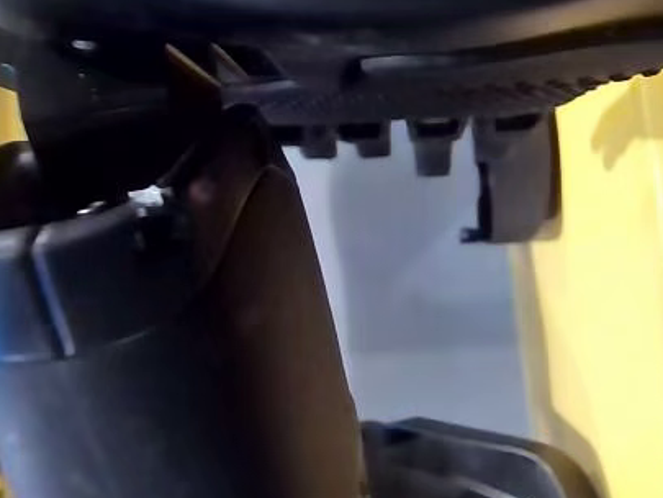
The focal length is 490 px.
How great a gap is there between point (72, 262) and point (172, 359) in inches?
0.59

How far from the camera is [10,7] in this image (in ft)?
0.191

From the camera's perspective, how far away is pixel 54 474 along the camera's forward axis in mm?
65

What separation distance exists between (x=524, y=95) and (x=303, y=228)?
0.135 ft

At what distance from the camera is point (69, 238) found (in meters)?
0.054

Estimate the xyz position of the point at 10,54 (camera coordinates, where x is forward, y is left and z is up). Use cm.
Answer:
(6.8, 4.4, 2.7)

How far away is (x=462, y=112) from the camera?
0.083m

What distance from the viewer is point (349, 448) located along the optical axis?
8.6 centimetres

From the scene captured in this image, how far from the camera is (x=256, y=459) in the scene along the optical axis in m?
0.065

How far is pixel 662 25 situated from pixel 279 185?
0.055 m

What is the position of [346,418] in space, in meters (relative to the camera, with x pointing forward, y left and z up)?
(0.086, -0.003, -0.028)

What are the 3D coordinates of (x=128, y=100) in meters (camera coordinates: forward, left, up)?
(0.064, 0.026, 0.019)

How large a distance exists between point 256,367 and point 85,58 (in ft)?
0.149

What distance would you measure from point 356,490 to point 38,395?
51 millimetres

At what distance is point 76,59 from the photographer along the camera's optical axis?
63mm

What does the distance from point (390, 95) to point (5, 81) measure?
0.192 feet

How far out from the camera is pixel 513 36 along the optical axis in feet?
0.188

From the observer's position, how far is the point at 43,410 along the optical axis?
0.062 m
